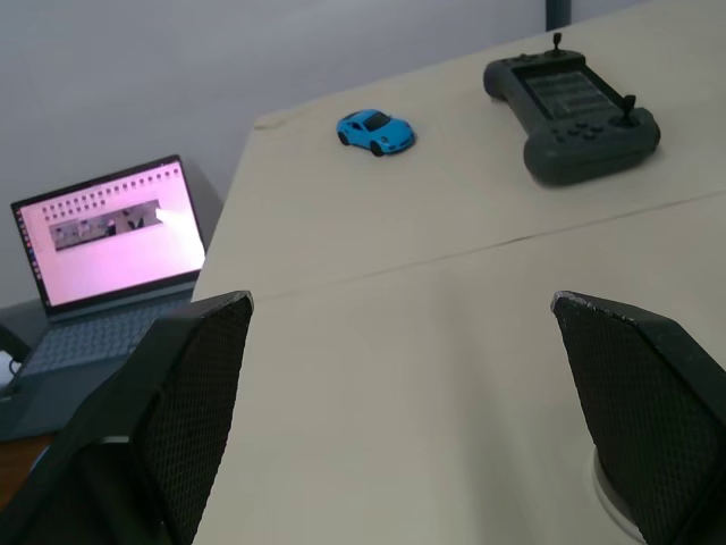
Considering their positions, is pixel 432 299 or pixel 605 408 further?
pixel 432 299

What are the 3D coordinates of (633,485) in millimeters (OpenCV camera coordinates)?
(44, 35, 73)

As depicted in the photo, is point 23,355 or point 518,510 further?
point 23,355

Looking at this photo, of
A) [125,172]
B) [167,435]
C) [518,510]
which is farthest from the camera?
[125,172]

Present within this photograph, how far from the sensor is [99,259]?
86.6 centimetres

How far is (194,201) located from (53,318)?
36.8 cm

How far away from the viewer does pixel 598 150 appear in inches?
12.34

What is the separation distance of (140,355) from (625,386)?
0.255ft

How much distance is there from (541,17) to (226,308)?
32.32 inches

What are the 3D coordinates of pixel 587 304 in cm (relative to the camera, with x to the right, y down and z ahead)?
(4.4, 0.7, 8.8)

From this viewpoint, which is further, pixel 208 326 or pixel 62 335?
pixel 62 335

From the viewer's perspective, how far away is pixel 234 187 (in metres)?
0.50

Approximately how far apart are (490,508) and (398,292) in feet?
0.49

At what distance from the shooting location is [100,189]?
2.685ft

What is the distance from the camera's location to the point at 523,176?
0.36 metres

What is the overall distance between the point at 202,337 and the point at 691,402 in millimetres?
72

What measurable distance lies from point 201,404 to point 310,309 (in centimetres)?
25.5

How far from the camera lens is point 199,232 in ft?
2.79

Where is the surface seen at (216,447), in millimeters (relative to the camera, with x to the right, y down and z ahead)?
(-26, 31, 77)

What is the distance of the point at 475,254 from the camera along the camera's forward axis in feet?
1.03

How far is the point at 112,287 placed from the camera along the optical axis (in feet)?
2.90

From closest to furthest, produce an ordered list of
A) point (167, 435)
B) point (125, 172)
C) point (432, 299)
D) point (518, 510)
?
point (167, 435) → point (518, 510) → point (432, 299) → point (125, 172)

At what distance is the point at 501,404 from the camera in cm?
22.7
